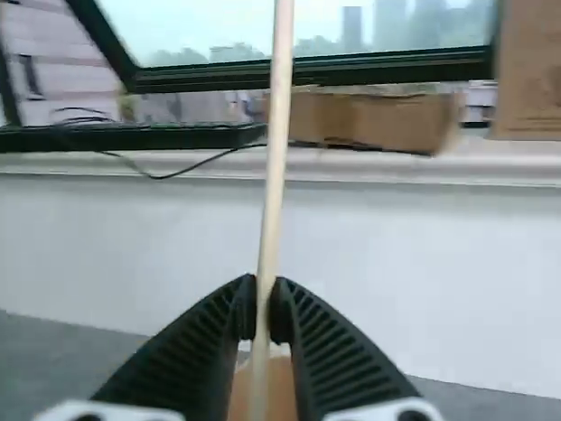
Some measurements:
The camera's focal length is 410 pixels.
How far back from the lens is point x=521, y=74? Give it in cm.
38.1cm

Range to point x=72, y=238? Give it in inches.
22.2in

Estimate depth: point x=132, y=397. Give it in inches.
3.1in

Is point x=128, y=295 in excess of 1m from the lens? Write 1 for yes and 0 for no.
0

